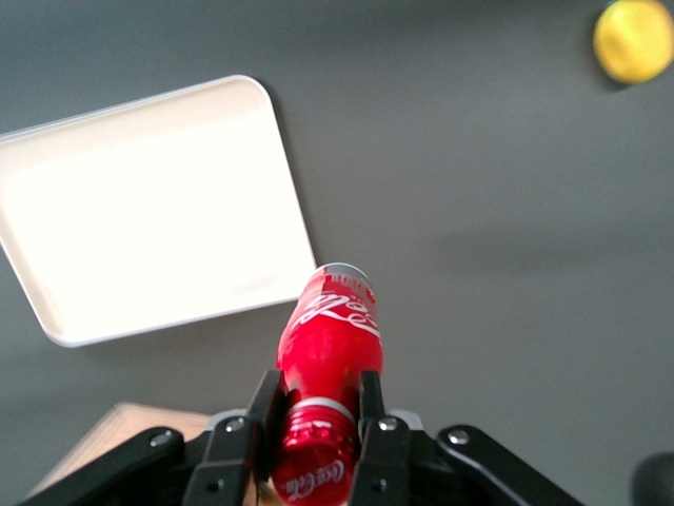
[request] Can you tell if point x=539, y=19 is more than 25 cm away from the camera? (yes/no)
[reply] Yes.
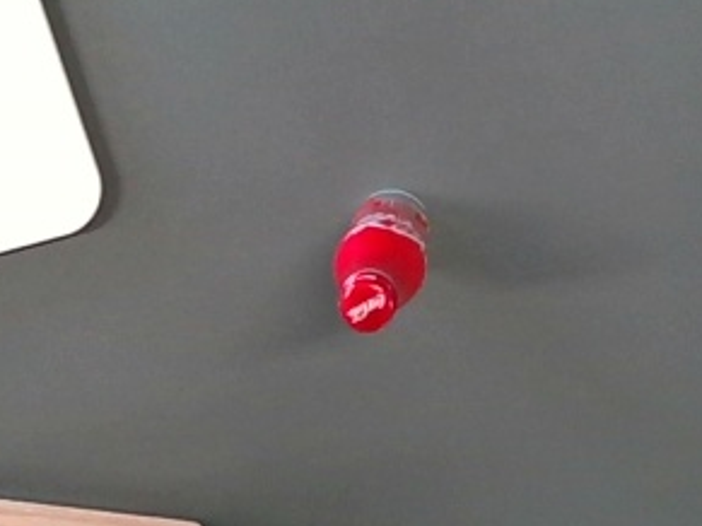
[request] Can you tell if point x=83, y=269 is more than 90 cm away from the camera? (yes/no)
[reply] No.
